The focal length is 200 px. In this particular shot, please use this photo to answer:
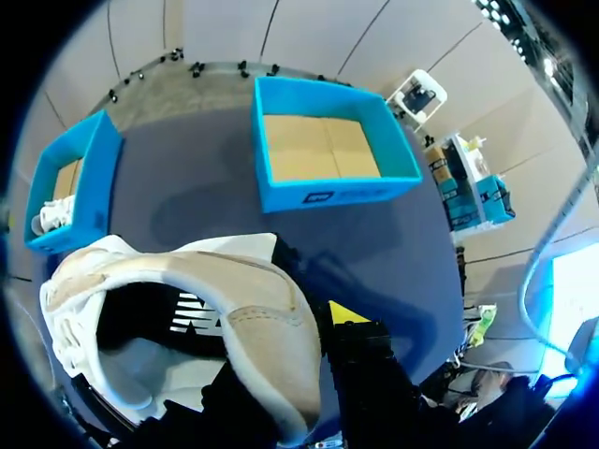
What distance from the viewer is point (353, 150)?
54.8cm

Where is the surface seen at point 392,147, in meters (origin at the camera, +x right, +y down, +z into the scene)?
(0.225, -0.234, 0.489)

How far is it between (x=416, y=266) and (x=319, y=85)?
22.75 inches

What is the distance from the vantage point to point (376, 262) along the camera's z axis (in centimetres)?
48.8

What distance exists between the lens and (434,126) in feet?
6.255

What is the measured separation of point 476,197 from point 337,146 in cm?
115.2

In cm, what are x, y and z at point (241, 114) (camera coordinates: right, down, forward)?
(-20.1, -32.4, 45.8)

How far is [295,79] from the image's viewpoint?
37.4cm

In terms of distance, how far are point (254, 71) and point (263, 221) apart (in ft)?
6.564

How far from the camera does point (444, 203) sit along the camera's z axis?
1.330 meters

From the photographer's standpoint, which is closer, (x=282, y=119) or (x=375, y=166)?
(x=282, y=119)

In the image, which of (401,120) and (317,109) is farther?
(401,120)

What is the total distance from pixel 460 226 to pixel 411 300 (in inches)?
44.71

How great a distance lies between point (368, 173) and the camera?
21.45 inches

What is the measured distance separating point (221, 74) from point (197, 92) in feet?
1.192

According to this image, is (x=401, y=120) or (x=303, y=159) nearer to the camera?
(x=303, y=159)

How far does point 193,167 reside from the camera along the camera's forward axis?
386mm

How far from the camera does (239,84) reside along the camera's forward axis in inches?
54.44

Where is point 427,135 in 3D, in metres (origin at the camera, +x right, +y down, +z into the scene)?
(1.535, -1.276, 2.099)

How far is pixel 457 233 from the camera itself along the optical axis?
120.9cm

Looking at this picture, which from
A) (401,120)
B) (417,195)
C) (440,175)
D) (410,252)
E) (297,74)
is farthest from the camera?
(401,120)

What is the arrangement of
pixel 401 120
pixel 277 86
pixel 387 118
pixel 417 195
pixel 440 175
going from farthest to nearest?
pixel 401 120 → pixel 440 175 → pixel 417 195 → pixel 387 118 → pixel 277 86

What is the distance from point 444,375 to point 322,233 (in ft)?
6.568
